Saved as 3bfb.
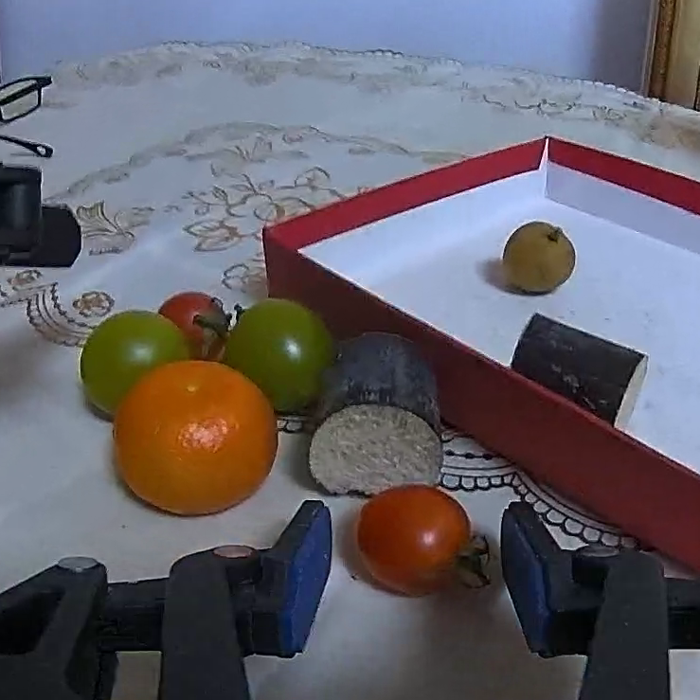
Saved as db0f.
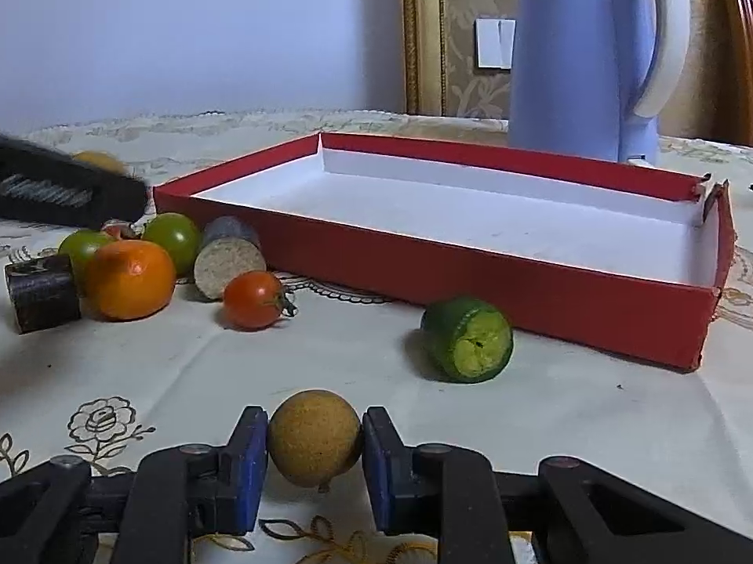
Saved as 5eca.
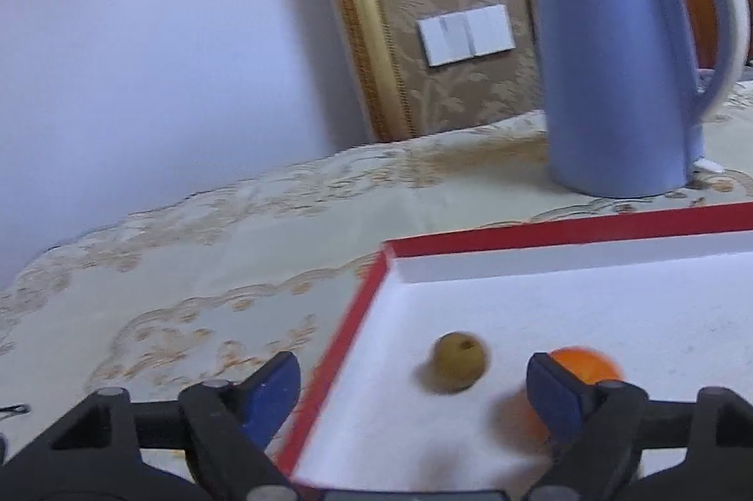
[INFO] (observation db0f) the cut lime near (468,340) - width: 3.5 cm
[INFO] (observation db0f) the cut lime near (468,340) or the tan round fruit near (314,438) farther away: the cut lime
